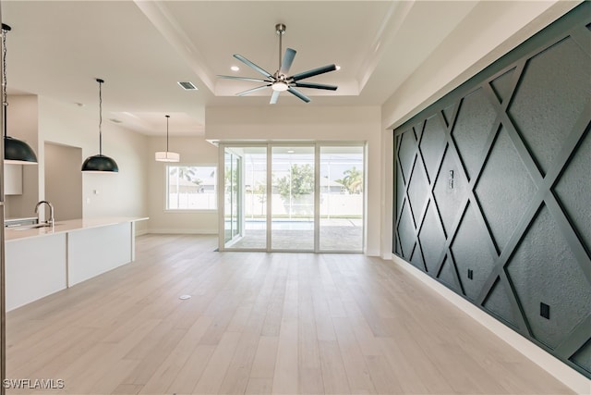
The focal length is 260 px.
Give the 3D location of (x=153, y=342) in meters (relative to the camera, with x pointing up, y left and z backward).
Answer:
(-1.32, 1.29, -2.38)

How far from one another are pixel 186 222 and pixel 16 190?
13.2 ft

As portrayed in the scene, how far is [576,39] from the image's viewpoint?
1856mm

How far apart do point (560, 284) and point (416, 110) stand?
2986 mm

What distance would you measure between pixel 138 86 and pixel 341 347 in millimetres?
4950

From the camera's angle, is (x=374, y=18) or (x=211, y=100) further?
(x=211, y=100)

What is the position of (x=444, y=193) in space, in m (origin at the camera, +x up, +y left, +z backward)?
(0.05, -1.97, -3.44)

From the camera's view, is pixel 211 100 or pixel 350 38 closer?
pixel 350 38

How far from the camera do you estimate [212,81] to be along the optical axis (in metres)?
4.73

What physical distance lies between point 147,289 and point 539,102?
483cm

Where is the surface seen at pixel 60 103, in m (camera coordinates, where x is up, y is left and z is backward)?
(1.99, 4.98, -5.53)

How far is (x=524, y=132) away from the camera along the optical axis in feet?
7.38

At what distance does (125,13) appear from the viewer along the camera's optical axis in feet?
8.72

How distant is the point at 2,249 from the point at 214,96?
4168 millimetres

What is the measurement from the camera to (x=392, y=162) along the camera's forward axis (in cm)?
543

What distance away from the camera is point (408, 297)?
345 cm

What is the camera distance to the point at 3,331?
1388mm

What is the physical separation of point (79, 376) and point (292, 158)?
16.0 ft

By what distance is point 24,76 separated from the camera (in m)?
4.08

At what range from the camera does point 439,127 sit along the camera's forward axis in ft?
11.9

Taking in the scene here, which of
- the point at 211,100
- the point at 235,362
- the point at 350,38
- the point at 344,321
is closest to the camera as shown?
the point at 235,362

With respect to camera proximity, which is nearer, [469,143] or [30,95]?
[469,143]

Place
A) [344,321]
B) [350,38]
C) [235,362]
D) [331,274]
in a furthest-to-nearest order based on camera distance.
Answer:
[331,274] → [350,38] → [344,321] → [235,362]
